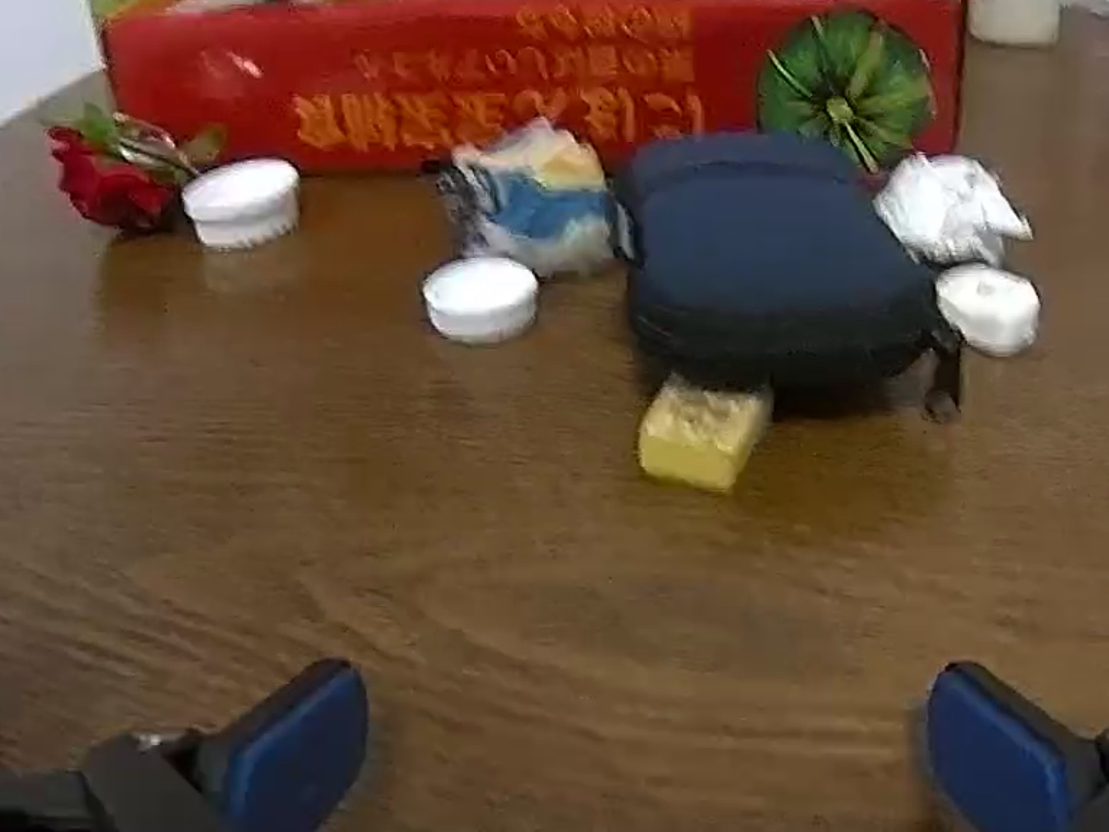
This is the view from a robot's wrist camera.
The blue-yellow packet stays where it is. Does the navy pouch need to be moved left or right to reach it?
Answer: left
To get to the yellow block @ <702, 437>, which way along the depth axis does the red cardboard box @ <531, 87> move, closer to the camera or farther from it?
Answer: closer
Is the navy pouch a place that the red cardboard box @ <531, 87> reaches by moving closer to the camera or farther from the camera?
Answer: closer
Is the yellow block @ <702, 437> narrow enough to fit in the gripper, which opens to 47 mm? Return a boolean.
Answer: True
